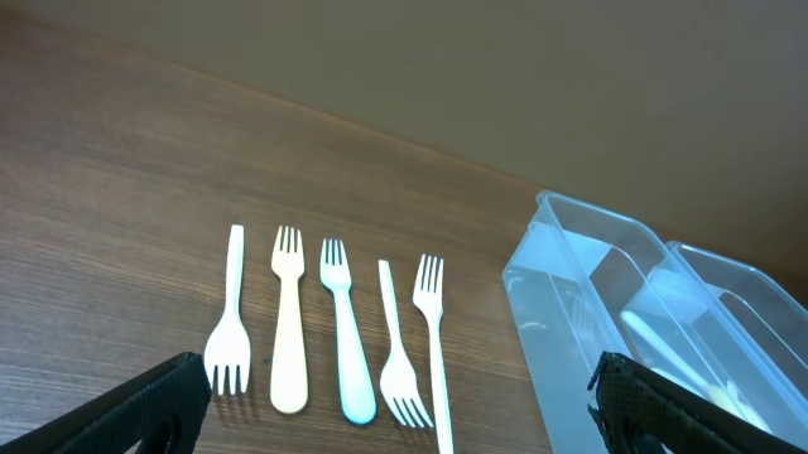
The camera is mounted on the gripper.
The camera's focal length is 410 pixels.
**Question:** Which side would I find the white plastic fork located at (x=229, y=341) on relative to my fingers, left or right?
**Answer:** Pretty sure it's left.

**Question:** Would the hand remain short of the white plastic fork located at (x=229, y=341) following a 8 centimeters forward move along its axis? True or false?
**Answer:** true

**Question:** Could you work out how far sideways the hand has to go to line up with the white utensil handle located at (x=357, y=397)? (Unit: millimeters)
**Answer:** About 29 millimeters left.

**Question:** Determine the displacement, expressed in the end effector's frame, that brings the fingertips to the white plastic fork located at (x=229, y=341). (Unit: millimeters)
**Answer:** The gripper should go 112 millimeters left, 108 millimeters down and 132 millimeters forward.

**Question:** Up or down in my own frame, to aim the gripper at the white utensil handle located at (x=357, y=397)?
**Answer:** Shift down.

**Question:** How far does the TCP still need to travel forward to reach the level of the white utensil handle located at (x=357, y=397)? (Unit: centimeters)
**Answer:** Approx. 11.6 centimeters.

